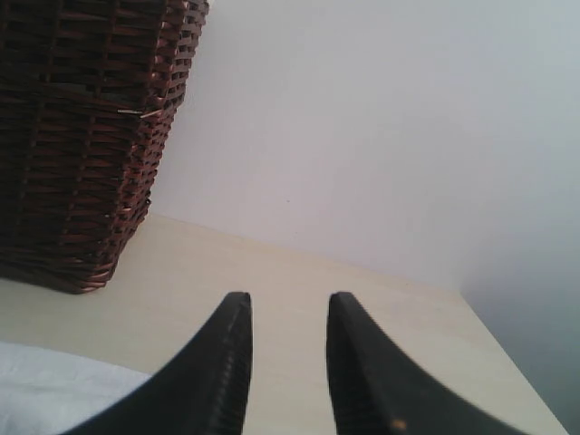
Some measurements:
<question>How far would my fingertips travel in a straight line to get to the basket at (x=82, y=137)?</question>
<answer>0.356 m</answer>
<question>How far would my fingertips travel in a straight line to get to the shirt at (x=54, y=391)?</question>
<answer>0.301 m</answer>
